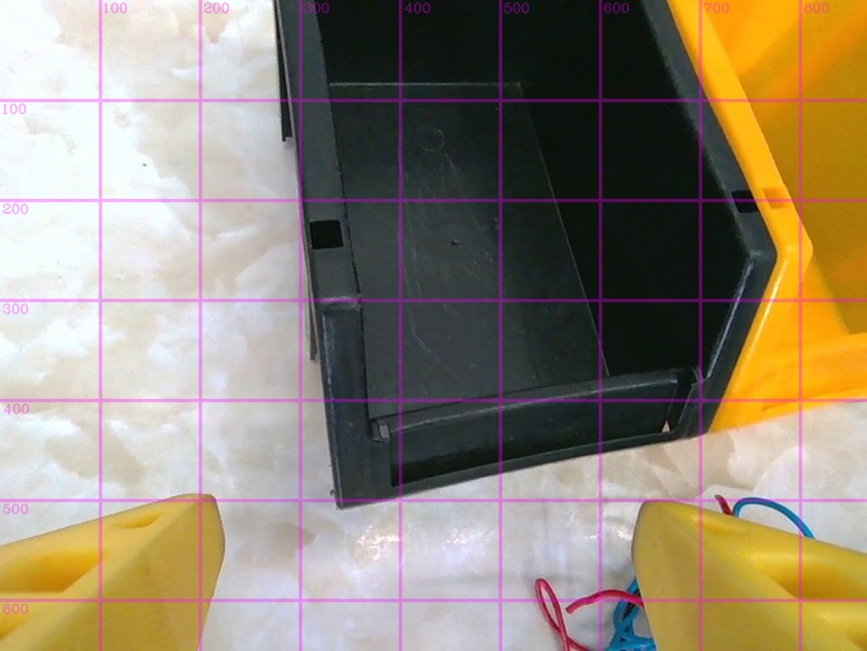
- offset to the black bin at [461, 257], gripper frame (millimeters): right by 12, up by 6 and forward by 129
